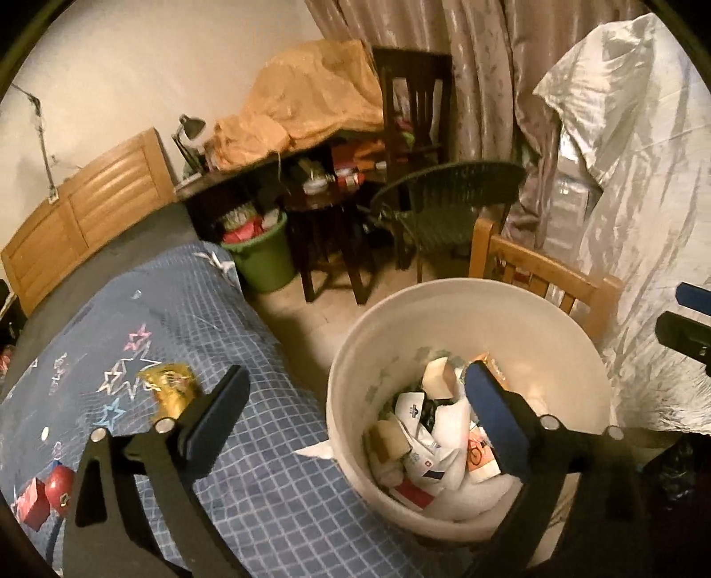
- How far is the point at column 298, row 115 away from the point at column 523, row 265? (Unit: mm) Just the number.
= 1251
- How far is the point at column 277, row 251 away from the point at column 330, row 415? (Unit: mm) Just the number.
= 1060
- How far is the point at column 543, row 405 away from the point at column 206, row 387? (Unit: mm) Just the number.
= 367
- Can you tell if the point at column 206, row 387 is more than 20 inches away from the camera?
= no
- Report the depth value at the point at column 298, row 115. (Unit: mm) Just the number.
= 1106
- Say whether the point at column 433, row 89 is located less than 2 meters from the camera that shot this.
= yes
